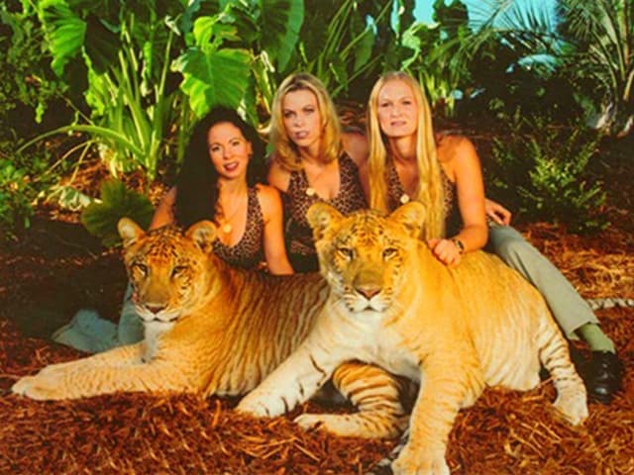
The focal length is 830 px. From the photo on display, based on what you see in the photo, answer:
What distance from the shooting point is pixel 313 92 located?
3033 millimetres

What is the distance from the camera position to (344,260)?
7.82 feet

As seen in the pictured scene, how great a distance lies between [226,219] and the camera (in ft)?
10.1

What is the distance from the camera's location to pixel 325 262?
2445 millimetres

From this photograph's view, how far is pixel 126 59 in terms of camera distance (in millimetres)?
3914

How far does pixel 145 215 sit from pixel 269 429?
111 cm

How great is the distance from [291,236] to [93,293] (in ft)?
2.71

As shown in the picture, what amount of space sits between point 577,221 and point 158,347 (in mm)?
1701

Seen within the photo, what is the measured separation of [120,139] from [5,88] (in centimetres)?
49

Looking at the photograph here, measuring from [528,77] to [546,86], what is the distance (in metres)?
0.12

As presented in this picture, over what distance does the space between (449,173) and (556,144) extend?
922 mm

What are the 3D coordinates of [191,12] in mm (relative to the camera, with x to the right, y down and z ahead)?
(-559, -1005, 3703)

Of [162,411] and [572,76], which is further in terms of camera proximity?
[572,76]

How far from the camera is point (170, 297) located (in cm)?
257

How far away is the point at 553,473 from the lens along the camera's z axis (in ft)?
7.49

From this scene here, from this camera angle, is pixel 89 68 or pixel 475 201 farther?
pixel 89 68

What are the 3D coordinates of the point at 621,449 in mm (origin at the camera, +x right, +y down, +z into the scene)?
(887, 619, 2418)

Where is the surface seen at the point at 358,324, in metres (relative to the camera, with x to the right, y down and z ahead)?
(0.12, 0.26, 2.45)

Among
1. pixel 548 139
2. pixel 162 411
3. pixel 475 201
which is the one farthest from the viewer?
pixel 548 139

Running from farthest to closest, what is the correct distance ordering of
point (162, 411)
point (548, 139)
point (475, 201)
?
point (548, 139) → point (475, 201) → point (162, 411)

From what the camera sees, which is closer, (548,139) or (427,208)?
(427,208)

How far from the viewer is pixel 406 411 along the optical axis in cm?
251

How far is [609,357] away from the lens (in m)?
2.83
